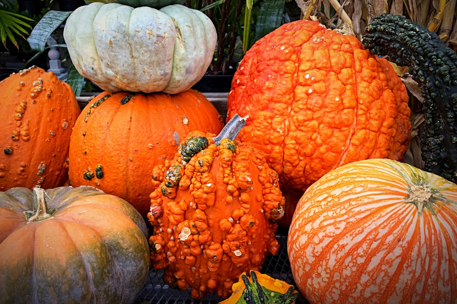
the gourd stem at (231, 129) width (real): 0.025 m
